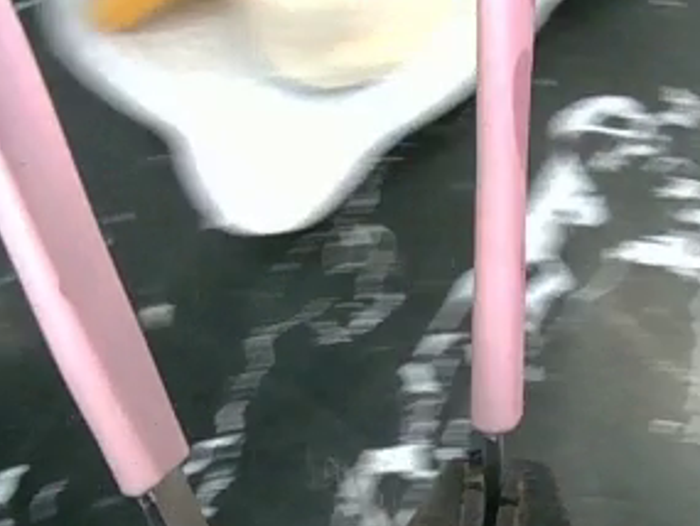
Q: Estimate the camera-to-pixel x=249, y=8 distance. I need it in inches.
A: 10.7
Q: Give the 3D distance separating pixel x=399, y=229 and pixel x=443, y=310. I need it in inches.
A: 1.0
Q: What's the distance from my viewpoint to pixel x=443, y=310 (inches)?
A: 10.6
